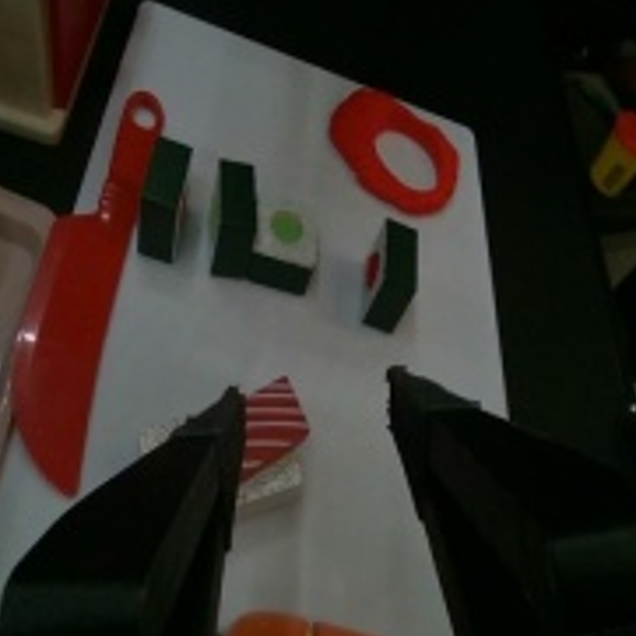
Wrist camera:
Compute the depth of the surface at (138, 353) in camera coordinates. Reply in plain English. Somewhere near 0.291 m.
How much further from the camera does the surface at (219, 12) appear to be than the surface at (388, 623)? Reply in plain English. Just about 0.148 m.
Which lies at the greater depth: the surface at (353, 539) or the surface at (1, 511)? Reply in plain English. The surface at (353, 539), it's more distant.
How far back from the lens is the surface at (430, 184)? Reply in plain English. The surface at (430, 184) sits about 0.418 m away.
